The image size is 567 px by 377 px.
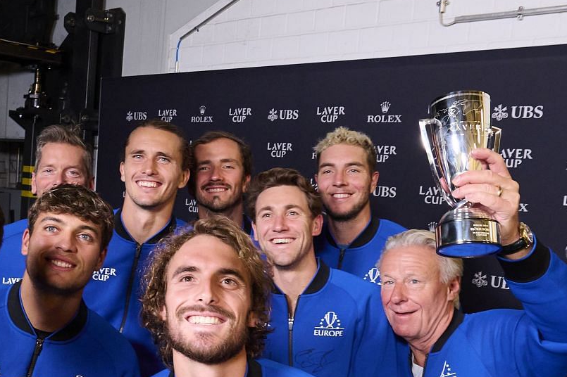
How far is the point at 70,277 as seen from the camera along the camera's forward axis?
2049 millimetres

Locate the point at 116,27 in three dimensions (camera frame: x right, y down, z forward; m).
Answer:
(-1.39, -1.33, 5.76)

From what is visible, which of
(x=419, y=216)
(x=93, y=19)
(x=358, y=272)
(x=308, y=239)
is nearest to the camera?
(x=308, y=239)

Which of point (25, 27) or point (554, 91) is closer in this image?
point (554, 91)

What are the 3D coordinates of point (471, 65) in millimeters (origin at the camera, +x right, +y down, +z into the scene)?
(911, -602, 3760)

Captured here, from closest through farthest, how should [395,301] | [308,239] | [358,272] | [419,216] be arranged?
1. [395,301]
2. [308,239]
3. [358,272]
4. [419,216]

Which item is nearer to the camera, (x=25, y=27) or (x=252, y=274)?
(x=252, y=274)

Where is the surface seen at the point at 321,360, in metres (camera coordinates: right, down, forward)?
(0.14, 0.64, 2.63)

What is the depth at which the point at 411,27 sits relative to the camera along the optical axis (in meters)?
4.14

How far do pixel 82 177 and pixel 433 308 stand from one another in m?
1.78

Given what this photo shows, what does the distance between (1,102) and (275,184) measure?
5205mm

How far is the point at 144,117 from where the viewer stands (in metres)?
5.28

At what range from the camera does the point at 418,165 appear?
4002 millimetres

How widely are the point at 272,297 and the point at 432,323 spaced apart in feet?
2.15

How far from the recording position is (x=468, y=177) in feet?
5.41

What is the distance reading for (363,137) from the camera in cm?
328

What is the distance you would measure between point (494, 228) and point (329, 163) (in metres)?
1.65

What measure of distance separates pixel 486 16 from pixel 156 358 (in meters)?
2.43

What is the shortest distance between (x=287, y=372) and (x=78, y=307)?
74cm

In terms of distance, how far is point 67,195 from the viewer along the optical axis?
218 centimetres

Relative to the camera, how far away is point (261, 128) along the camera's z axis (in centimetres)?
464

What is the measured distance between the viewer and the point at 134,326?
2.79 meters
